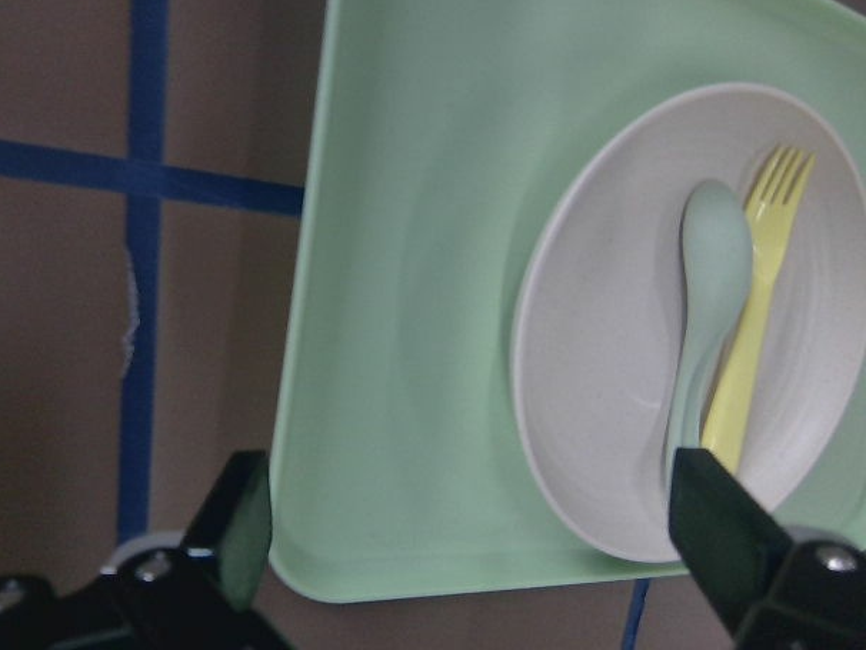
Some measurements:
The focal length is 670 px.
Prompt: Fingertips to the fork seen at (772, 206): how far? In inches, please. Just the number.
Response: 8

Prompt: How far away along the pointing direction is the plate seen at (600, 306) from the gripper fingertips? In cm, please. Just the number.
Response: 13

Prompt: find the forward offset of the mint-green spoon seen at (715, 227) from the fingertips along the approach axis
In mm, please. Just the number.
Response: 133

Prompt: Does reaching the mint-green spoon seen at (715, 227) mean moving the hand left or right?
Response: right

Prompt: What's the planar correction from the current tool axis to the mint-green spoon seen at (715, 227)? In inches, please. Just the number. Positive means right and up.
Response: 4, 2

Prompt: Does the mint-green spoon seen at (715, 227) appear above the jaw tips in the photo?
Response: yes

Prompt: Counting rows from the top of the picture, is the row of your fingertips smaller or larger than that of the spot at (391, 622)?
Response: smaller

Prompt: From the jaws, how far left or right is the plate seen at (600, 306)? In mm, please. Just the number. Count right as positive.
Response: 61

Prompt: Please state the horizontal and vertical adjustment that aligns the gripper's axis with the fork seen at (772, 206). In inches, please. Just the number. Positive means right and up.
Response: 6, 2

